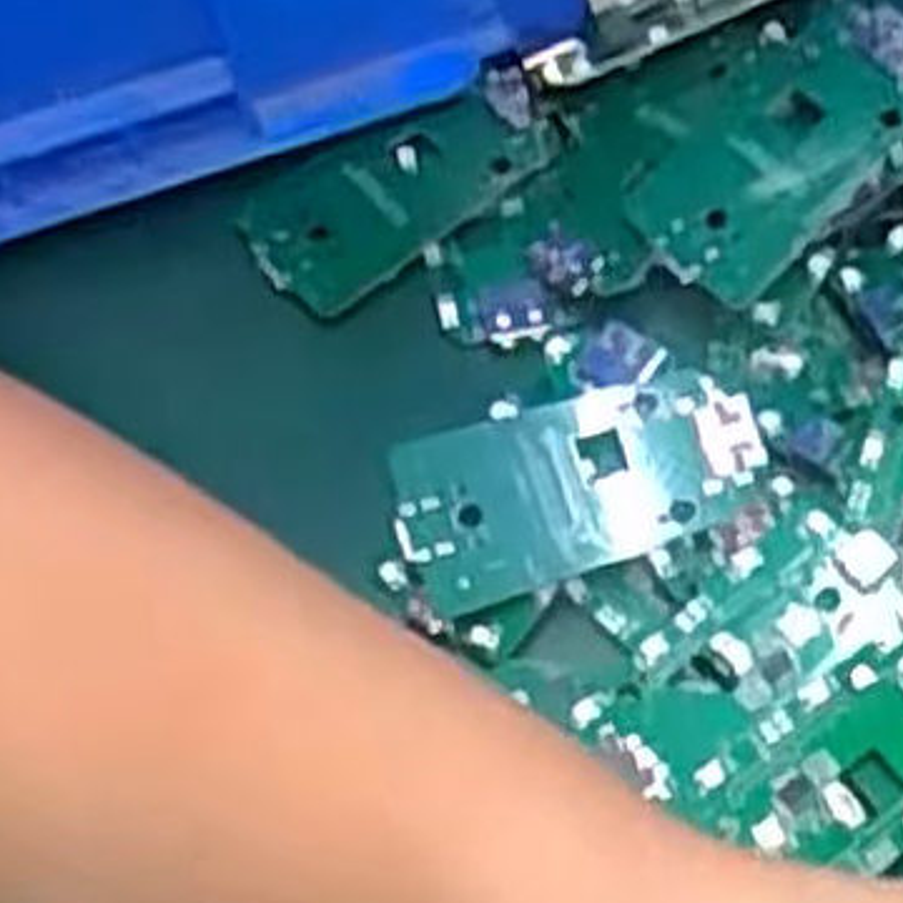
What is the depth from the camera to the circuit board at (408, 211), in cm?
36.0
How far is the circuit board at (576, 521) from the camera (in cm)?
32.7
